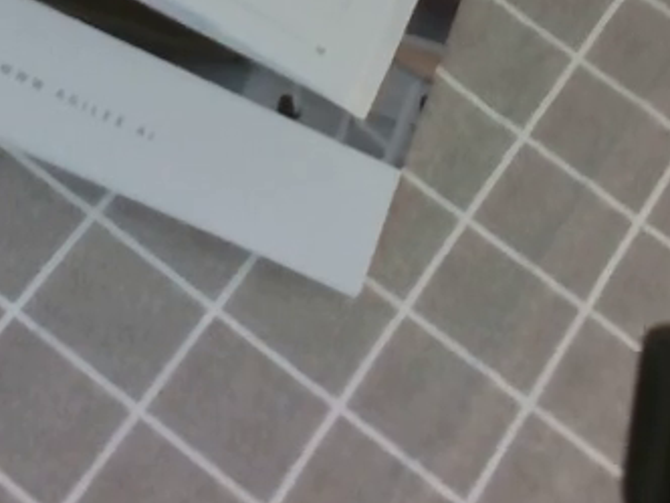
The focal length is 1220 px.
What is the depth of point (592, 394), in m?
0.403
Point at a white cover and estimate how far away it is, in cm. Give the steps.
Position in the image: (63, 102)
Endpoints: (46, 159), (101, 33)
Apparent size = √((101 − 46)² + (159 − 33)²) = 137 px
Actual size ≈ 4.5 cm
Depth = focal length × actual size / apparent size = 1220 × 4.5 / 137 = 40.1 cm
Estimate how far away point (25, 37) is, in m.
0.394
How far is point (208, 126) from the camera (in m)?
0.400
